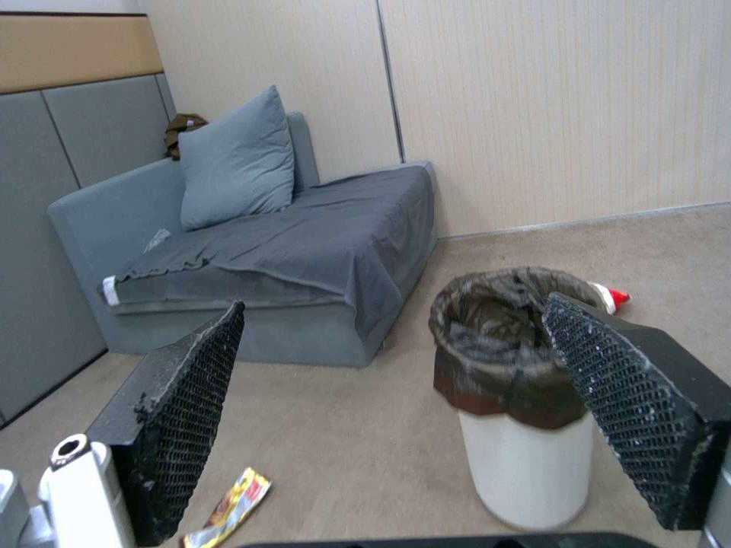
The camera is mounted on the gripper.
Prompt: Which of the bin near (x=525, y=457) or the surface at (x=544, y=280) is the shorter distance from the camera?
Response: bin near (x=525, y=457)

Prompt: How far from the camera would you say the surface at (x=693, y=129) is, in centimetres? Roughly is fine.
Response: 120

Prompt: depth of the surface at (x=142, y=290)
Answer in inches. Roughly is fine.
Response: 54

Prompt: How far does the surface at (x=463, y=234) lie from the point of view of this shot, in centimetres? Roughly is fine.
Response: 168

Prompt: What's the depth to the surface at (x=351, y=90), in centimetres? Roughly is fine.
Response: 160

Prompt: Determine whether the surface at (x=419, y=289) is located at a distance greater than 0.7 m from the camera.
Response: Yes

